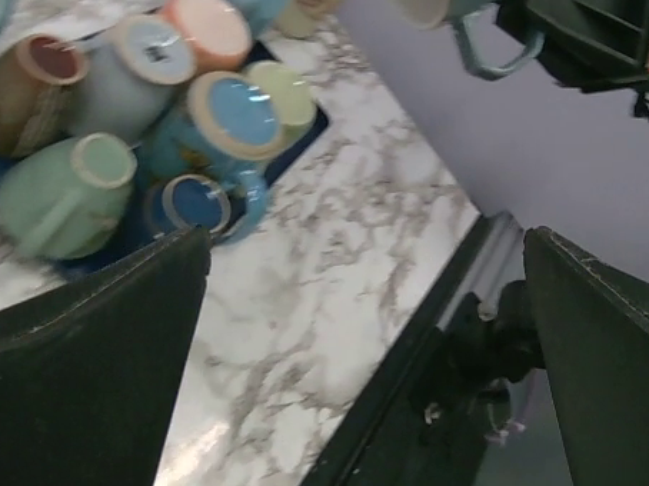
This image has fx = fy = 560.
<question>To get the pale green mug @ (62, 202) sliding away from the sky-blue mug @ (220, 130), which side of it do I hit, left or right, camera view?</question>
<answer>right</answer>
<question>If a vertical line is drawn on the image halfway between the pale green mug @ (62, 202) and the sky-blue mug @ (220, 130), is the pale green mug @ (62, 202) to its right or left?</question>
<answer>left</answer>
